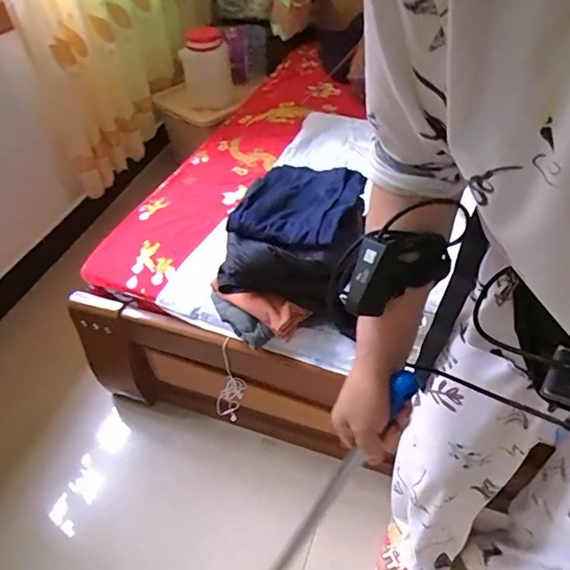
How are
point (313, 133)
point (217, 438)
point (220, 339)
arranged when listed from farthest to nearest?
point (313, 133) → point (217, 438) → point (220, 339)

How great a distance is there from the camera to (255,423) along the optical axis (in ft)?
3.875

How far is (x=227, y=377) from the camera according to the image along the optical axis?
108.4cm

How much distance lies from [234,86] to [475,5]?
2.036 metres

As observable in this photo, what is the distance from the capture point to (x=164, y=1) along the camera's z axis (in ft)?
5.938

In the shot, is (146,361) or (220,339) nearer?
(220,339)

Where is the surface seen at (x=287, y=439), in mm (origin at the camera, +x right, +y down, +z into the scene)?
(7, 409, 1174)

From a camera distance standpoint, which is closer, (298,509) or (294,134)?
(298,509)

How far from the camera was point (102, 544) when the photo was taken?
1.088m

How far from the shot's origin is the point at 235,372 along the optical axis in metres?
1.070

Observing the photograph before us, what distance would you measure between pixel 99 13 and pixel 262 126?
2.079ft

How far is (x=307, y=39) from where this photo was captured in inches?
80.85

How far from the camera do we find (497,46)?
0.695ft

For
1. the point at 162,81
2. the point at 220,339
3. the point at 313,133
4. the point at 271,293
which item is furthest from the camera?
the point at 162,81

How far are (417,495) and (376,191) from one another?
0.571m

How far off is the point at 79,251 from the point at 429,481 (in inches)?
64.86

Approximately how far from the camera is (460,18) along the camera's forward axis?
20.8cm

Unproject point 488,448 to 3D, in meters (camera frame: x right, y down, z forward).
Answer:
(0.287, 0.231, 0.625)

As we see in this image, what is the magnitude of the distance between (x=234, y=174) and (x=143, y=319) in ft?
2.031

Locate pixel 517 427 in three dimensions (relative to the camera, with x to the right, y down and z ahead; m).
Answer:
(0.309, 0.189, 0.587)

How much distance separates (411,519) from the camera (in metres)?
0.811

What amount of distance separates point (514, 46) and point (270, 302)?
2.424ft

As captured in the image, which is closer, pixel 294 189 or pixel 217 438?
pixel 294 189
